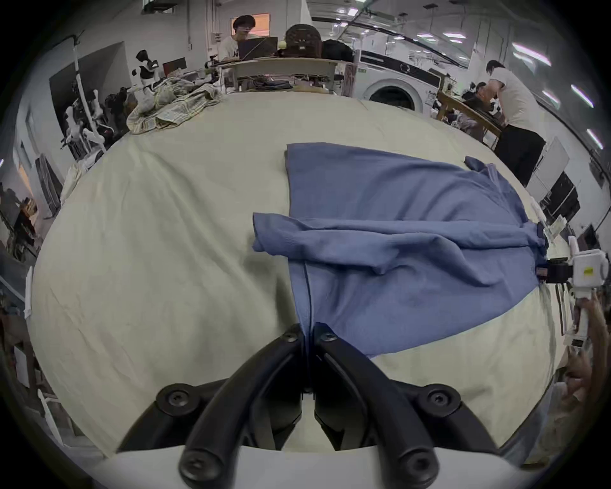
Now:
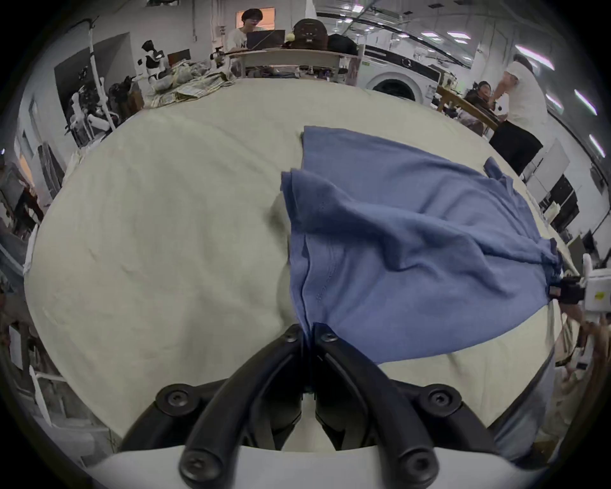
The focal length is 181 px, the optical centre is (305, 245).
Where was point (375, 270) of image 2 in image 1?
hidden
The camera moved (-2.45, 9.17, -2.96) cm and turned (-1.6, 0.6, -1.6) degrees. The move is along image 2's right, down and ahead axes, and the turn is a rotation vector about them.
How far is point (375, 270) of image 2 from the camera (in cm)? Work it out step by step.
Same point in image 1: hidden, so can't triangulate
Depth ≈ 14.5 cm
